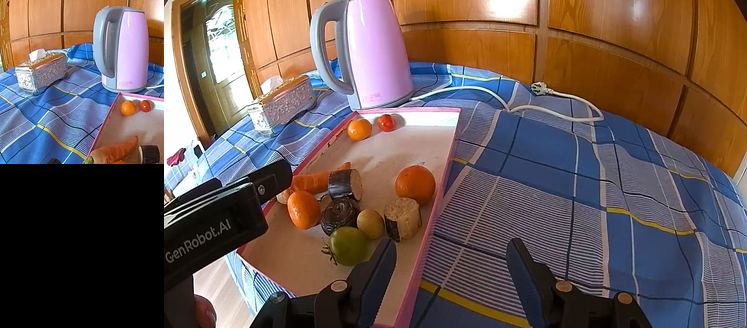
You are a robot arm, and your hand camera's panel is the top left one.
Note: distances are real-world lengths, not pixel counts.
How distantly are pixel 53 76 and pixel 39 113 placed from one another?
18.1 centimetres

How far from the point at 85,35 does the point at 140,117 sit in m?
0.539

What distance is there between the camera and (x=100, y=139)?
218 mm

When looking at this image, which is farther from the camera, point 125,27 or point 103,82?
point 103,82

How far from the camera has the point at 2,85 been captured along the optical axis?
23.44 inches

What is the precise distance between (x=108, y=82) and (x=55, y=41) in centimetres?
56.1

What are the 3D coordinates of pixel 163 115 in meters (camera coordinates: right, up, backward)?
(0.185, -0.072, -0.280)

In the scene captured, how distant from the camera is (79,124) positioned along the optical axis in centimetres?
28.1

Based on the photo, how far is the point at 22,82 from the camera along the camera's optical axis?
0.475 meters

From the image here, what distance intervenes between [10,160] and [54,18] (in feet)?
2.519

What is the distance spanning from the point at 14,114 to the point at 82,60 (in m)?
0.466

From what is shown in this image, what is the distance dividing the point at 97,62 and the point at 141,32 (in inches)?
5.58

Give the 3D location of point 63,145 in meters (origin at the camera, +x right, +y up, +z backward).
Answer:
(-0.038, -0.111, -0.240)

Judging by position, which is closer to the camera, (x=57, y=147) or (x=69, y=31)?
(x=57, y=147)

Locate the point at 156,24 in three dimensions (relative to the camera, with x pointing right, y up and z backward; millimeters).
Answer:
(263, 239, -466)

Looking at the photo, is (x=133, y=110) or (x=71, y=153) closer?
(x=71, y=153)

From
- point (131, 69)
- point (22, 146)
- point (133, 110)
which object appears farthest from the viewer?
point (131, 69)

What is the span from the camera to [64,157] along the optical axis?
0.689 feet

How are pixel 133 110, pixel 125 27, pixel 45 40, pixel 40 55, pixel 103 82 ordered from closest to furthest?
pixel 133 110
pixel 125 27
pixel 103 82
pixel 40 55
pixel 45 40

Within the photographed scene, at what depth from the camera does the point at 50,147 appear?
0.230 m

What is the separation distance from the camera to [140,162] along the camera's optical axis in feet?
0.529

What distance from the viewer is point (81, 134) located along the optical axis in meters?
0.252

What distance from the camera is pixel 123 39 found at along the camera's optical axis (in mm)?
338
